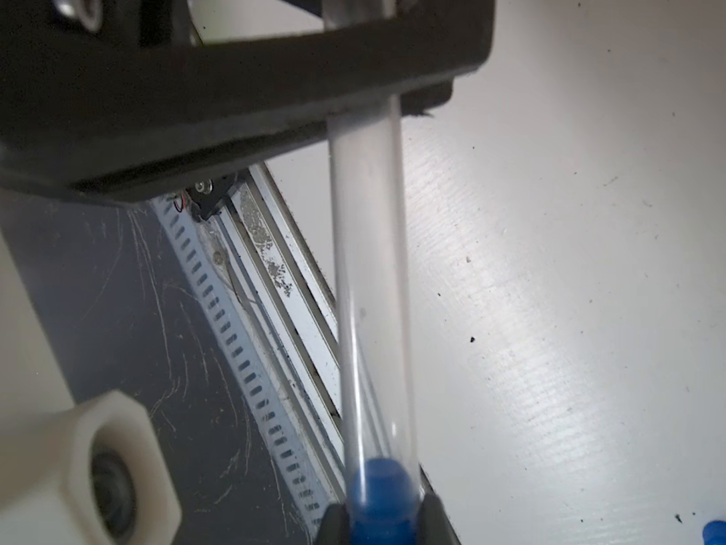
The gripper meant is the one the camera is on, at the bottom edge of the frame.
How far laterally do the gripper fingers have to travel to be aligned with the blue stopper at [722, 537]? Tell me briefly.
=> Looks like 6.3 inches right.
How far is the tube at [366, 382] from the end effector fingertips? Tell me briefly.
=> Close to 1.3 inches.
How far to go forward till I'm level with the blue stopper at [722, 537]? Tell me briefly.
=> Around 2.9 inches to go.
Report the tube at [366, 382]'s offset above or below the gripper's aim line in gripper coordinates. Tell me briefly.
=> It's 1.2 inches up.
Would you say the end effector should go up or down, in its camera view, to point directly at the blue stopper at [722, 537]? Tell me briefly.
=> Go down to aim at the blue stopper at [722, 537].
